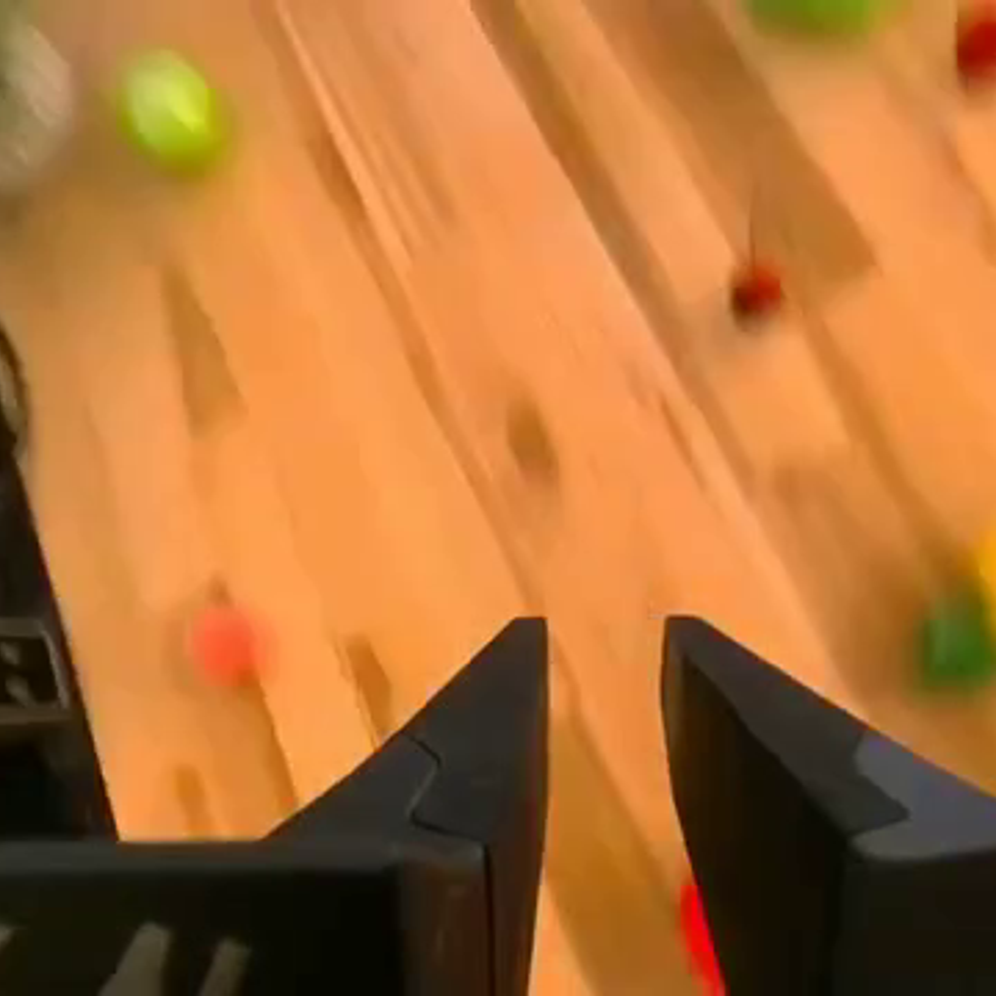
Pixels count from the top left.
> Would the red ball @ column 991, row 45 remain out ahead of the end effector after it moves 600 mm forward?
Nope
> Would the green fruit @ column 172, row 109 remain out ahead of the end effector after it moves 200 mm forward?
Yep
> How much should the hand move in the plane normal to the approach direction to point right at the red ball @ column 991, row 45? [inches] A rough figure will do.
Right: 6 in and up: 4 in
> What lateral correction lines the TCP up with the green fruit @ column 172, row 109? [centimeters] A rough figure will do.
Left: 19 cm
